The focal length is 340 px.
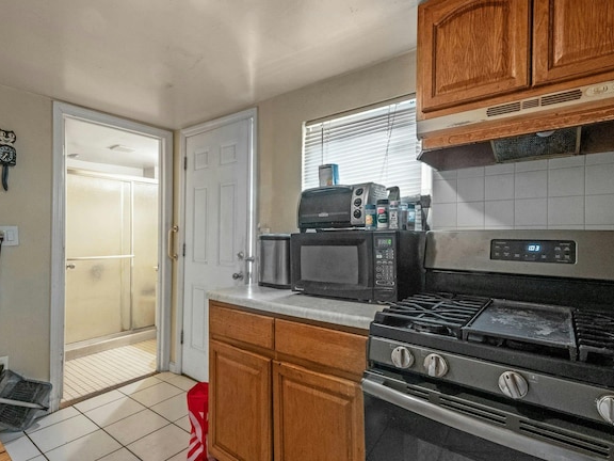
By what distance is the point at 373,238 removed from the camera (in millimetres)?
1369

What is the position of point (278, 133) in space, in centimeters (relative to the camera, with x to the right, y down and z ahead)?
(-19, -65, 229)

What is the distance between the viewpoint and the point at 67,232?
3473 millimetres

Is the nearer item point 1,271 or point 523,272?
point 523,272

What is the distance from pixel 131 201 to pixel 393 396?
3.91 metres

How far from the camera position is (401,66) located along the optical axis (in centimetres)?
175

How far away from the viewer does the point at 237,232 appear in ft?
8.26

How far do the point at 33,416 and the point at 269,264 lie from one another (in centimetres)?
176

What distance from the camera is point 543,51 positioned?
109 cm

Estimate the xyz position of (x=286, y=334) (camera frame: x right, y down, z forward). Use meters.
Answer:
(-0.08, 0.42, 1.38)

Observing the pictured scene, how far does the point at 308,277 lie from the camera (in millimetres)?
1599

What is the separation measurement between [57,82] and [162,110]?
65cm

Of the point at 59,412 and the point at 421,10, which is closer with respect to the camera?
the point at 421,10

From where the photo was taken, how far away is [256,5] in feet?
4.55

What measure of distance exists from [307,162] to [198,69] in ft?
2.68

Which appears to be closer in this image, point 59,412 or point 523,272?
point 523,272

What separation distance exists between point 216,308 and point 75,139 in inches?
109

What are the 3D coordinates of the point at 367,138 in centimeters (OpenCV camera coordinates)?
(34, -52, 192)

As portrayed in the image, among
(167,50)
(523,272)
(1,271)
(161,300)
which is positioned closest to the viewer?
(523,272)

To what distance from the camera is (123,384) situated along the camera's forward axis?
2711mm

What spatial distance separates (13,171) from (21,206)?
0.74 ft

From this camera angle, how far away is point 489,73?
118 centimetres

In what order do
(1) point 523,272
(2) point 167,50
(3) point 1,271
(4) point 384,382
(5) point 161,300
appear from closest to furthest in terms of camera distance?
(4) point 384,382
(1) point 523,272
(2) point 167,50
(3) point 1,271
(5) point 161,300
